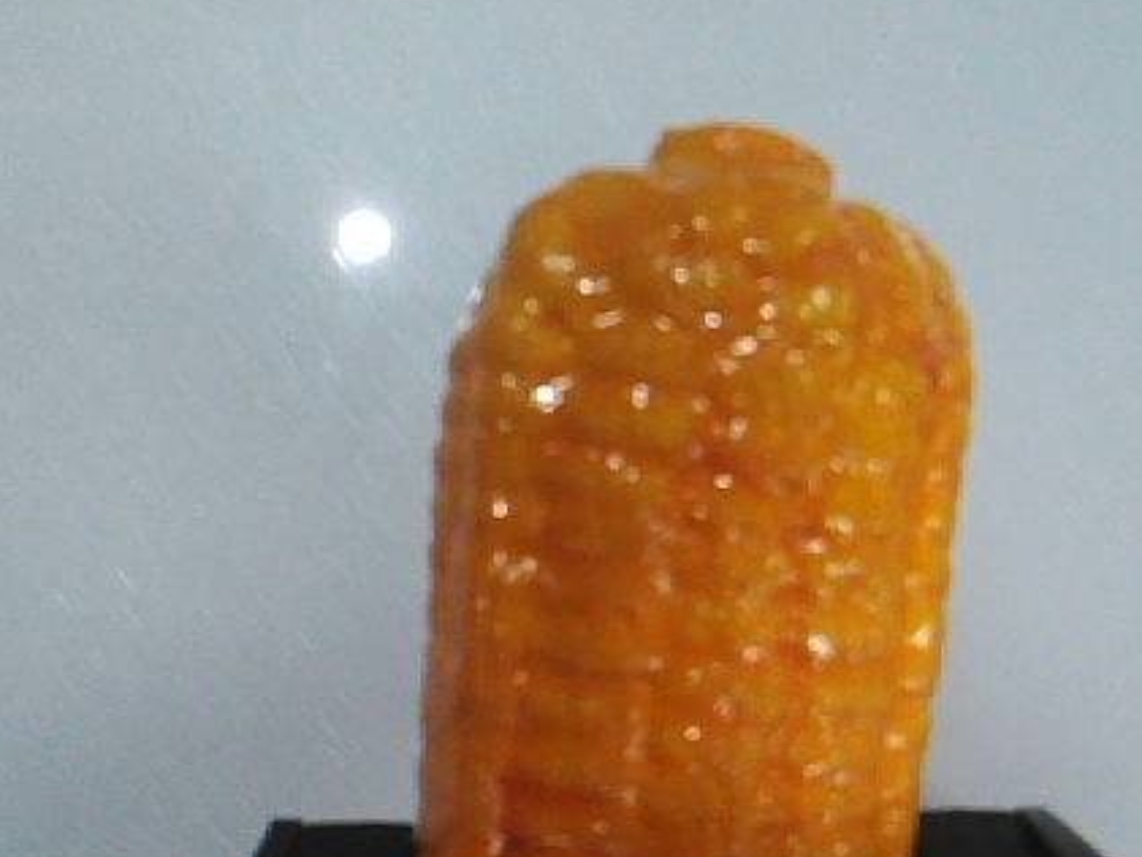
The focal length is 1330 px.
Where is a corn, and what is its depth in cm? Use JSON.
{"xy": [712, 378], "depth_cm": 9.2}
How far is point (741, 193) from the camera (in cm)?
9.5
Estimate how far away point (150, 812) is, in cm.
19.3
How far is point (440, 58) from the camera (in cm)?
22.2
